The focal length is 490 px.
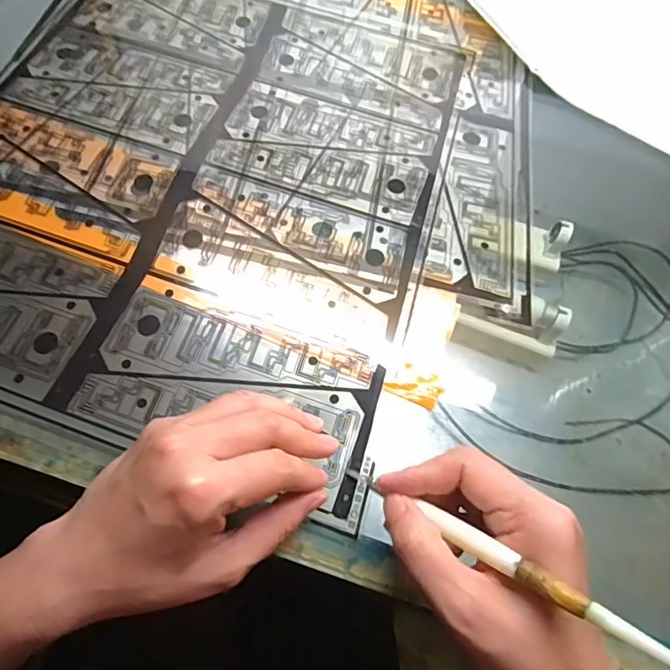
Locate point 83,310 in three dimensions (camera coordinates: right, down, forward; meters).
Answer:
(-0.153, -0.015, 0.278)

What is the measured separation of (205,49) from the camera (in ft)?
1.273

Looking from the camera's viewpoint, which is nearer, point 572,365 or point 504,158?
point 504,158

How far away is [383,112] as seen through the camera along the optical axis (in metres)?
0.391

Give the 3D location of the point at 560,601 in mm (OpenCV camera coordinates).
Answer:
(81, 97, 198)

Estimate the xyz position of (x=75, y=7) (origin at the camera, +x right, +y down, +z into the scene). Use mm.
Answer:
(-225, -285, 386)

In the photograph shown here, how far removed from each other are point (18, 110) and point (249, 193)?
188 millimetres

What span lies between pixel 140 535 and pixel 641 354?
1.723 ft

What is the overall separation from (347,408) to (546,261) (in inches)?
13.80

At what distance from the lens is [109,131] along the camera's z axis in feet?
1.101

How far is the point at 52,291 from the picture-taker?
0.281 meters

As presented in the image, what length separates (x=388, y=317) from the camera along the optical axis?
1.023 ft

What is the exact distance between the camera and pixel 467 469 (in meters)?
0.231

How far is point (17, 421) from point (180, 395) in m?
0.090

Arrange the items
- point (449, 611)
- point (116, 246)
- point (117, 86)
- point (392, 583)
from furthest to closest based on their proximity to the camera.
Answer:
point (117, 86) → point (116, 246) → point (392, 583) → point (449, 611)

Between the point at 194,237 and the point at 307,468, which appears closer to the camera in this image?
the point at 307,468

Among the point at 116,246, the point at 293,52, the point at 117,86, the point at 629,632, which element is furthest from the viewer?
the point at 293,52

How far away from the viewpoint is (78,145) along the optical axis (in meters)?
0.324

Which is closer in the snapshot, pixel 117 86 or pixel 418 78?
pixel 117 86

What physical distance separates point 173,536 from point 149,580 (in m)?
0.024

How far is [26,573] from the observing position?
0.204 m

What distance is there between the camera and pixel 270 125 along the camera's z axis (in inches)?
14.31

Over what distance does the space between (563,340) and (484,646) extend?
40.1cm
